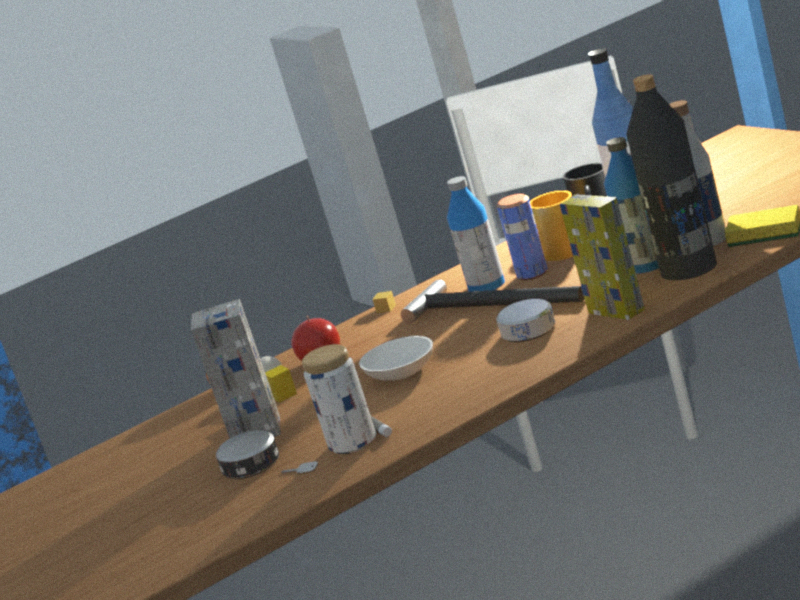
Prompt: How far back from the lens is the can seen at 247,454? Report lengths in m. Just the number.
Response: 2.30

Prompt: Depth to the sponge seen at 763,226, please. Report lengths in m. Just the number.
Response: 2.56

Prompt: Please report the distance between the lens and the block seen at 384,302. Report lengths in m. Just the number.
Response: 2.75

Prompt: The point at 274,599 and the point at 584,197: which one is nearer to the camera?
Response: point at 584,197

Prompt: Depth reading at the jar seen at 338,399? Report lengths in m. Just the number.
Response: 2.25

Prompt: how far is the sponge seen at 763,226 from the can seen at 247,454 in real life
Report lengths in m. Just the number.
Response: 0.88

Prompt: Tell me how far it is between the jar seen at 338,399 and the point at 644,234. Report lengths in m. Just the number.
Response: 0.61

